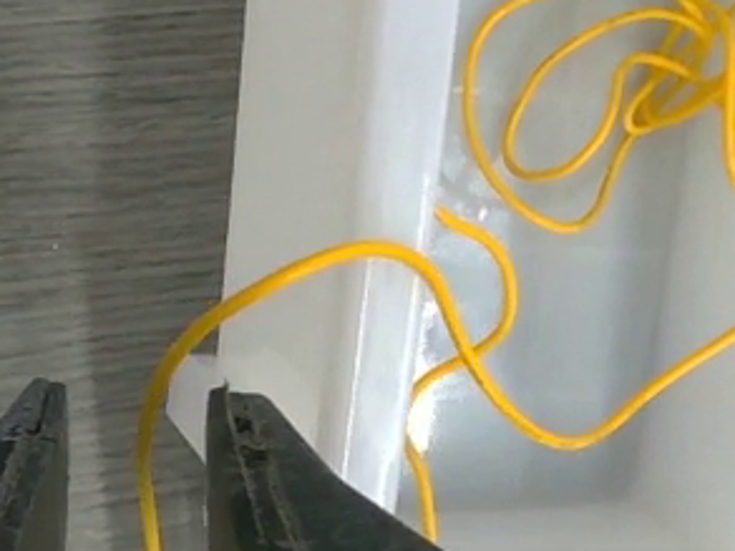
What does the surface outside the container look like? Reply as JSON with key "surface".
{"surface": "grey wood grain"}
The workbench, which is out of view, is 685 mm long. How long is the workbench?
685 mm
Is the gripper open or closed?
Open
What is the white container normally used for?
Holding or storing things
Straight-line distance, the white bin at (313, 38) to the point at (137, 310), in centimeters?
7.1 cm
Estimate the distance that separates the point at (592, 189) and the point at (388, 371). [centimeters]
11.4 cm
